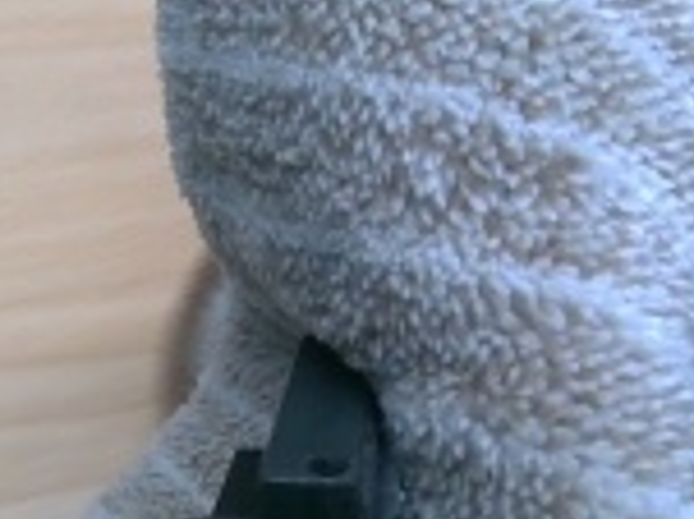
At what distance from the camera does point (512,310) appear? Report lengths in m. No need to be exact.
Answer:
0.08 m
Would you say point (328,259) sits under 0.16 m away from the camera? Write 1 for yes and 0 for no.
Answer:
1
Where along the depth axis is the towel at (452,135), counting from the camera? Report lengths in m. No need to be exact.
Answer:
0.08 m
Which object lies further away from the lens, point (89,443) or point (255,52)?
Answer:
point (89,443)
